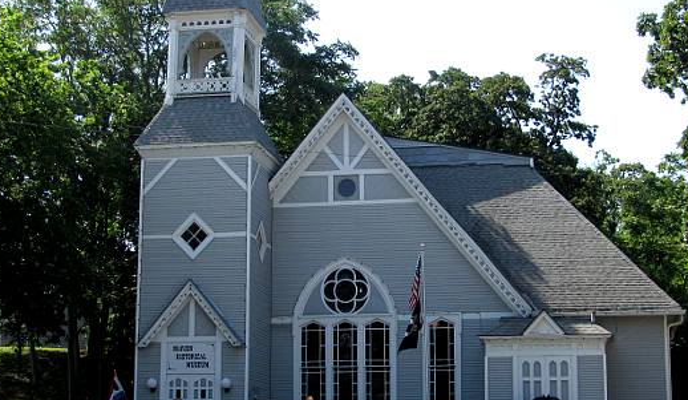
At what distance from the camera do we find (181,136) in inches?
1182

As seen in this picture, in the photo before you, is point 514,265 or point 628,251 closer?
point 514,265

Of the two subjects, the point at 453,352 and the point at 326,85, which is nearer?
the point at 453,352

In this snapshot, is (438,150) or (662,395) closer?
(662,395)

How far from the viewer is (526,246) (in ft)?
102

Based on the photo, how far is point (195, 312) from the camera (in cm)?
2909

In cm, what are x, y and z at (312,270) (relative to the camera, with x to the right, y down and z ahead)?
(-85, 193, 3078)

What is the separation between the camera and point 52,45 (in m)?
45.0

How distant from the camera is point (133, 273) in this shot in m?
43.0

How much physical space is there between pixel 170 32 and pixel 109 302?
14000mm

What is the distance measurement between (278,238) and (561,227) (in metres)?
7.98

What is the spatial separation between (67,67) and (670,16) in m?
23.7

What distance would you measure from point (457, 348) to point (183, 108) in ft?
32.5

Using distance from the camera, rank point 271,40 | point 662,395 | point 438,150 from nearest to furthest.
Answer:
point 662,395, point 438,150, point 271,40

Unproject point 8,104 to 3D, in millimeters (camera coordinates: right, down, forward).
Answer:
(-9356, -2673, 31373)

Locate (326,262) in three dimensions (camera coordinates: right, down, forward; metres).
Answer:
(-0.49, 1.71, 30.73)

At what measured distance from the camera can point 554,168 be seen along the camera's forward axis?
4682 centimetres

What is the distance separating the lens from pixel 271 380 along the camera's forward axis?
3046 centimetres

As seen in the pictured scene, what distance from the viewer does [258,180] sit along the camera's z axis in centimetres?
3017

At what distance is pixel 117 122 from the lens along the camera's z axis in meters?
40.7

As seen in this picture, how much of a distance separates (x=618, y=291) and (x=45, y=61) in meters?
18.4

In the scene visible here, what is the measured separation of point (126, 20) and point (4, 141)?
1551 centimetres

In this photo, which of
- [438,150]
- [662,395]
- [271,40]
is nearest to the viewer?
[662,395]
